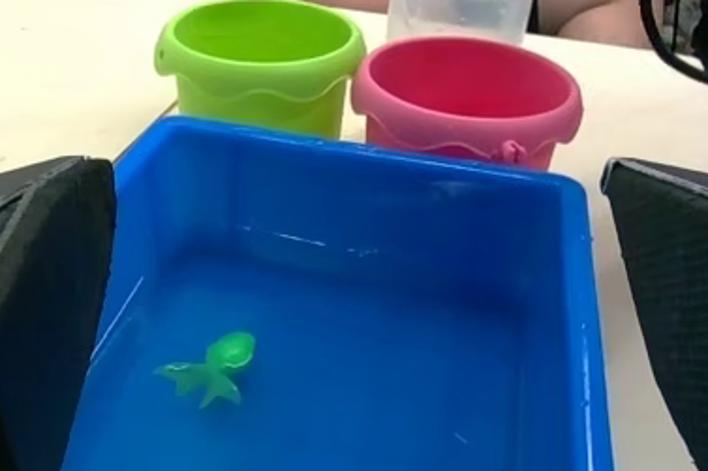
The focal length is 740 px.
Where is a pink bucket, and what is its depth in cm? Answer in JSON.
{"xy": [470, 98], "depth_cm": 40.7}
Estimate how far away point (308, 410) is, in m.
0.278
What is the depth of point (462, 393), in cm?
28.9
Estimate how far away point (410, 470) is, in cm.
25.8
